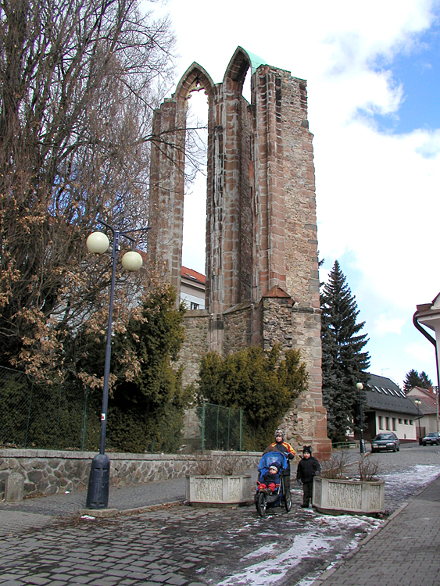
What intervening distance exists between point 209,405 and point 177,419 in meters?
1.31

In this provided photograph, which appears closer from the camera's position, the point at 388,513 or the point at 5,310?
the point at 388,513

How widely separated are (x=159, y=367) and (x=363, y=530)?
7290mm

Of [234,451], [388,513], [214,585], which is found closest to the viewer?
[214,585]

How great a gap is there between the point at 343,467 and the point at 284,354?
11530 mm

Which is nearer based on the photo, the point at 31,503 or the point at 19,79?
the point at 31,503

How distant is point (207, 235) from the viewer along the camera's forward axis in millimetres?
25609

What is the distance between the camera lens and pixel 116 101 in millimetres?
13742

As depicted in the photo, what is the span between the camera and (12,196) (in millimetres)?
11133

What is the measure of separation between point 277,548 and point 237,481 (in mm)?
3674

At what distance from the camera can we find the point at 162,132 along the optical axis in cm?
1531

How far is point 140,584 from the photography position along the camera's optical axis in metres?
4.72

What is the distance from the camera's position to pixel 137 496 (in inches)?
417

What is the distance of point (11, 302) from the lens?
11.4 meters

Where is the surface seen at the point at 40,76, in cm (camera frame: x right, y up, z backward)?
(-395, 474, -1272)

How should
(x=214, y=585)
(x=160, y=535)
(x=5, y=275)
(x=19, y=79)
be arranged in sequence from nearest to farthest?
1. (x=214, y=585)
2. (x=160, y=535)
3. (x=5, y=275)
4. (x=19, y=79)

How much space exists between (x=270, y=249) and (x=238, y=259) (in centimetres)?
267

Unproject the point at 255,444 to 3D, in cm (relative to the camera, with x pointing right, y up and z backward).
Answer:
(119, -510, -1953)

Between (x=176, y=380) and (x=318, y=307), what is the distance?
9.81 m

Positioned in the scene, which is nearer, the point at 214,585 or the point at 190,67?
the point at 214,585

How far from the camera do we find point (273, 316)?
21406 millimetres

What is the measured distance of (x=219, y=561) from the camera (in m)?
5.58

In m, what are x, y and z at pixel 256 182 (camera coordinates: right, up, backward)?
(1.49, 4.49, -23.55)
